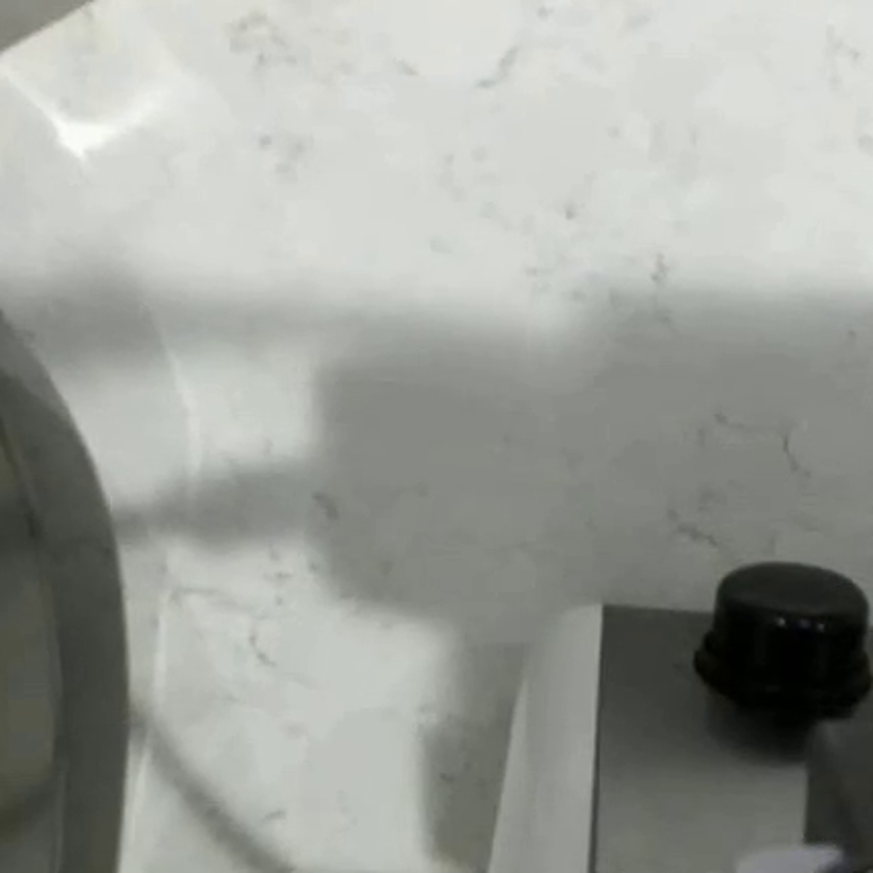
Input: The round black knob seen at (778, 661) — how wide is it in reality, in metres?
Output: 0.026 metres or so.
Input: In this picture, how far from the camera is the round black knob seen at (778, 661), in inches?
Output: The camera is 9.5 inches from the round black knob seen at (778, 661).
